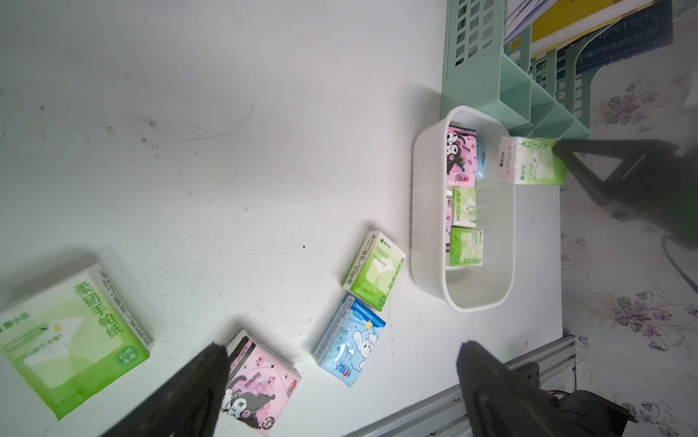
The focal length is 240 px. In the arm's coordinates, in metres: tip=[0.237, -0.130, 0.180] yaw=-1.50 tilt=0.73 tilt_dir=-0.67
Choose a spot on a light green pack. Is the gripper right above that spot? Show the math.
Light green pack: pixel (73, 340)
Where the gripper would land: (255, 278)
Gap right in the image ~ -0.117 m
Gap up in the image ~ -0.022 m
Image right, in the arm's axes = (cos(yaw), sin(yaw)) = (cos(-1.50), sin(-1.50)) = (0.071, -0.997)
Image up, in the arm's axes = (-sin(yaw), cos(yaw)) = (0.997, 0.071)
Move = gap right * image right + gap up * image up = -0.117 * (0.071, -0.997) + (-0.022) * (0.997, 0.071) = (-0.030, 0.115) m
Goal = tip + move = (0.237, -0.130) + (-0.030, 0.115) = (0.207, -0.015) m
Length of the move = sqrt((-0.030)**2 + 0.115**2) = 0.119 m
Lined up (within 0.02 m)? 0.119 >= 0.02, so no
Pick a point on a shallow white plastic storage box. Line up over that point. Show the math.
Shallow white plastic storage box: pixel (473, 288)
Where the gripper would land: (255, 278)
Gap right in the image ~ 0.323 m
Gap up in the image ~ -0.045 m
Image right, in the arm's axes = (cos(yaw), sin(yaw)) = (cos(-1.50), sin(-1.50)) = (0.071, -0.997)
Image up, in the arm's axes = (-sin(yaw), cos(yaw)) = (0.997, 0.071)
Move = gap right * image right + gap up * image up = 0.323 * (0.071, -0.997) + (-0.045) * (0.997, 0.071) = (-0.022, -0.325) m
Goal = tip + move = (0.237, -0.130) + (-0.022, -0.325) = (0.215, -0.455) m
Length of the move = sqrt((-0.022)**2 + (-0.325)**2) = 0.326 m
Lined up already (within 0.02 m)? 0.326 >= 0.02, so no
